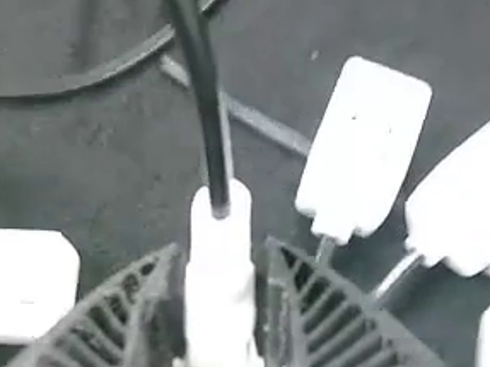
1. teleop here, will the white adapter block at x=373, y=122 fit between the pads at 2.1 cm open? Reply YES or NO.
NO
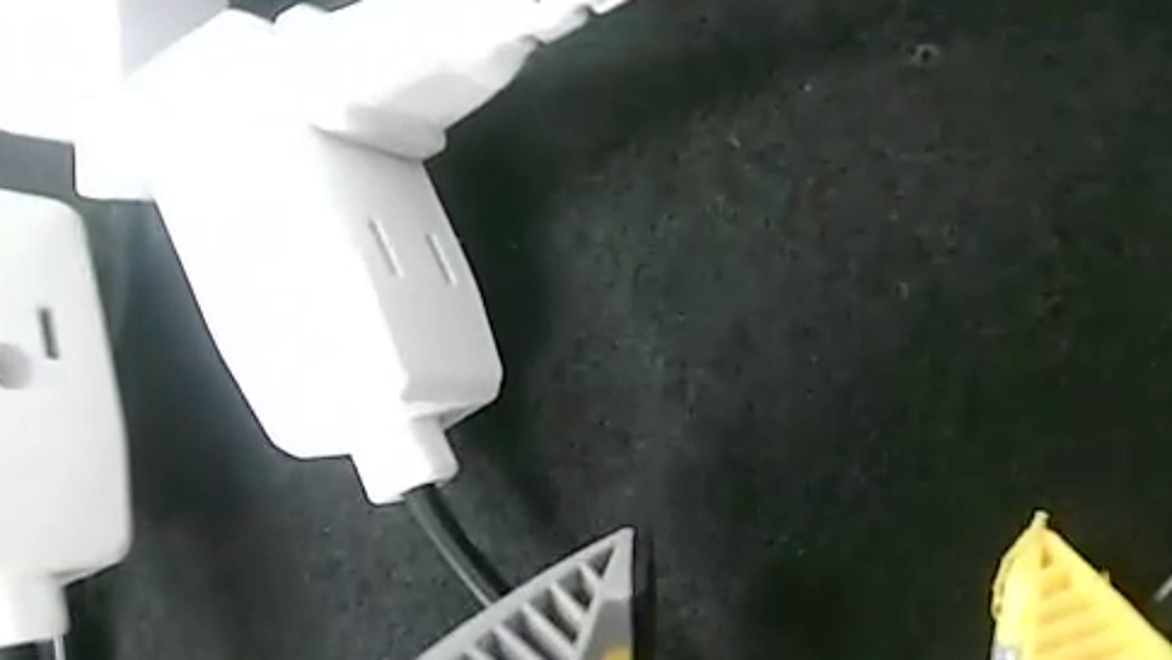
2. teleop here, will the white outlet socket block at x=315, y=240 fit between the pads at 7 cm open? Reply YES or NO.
YES
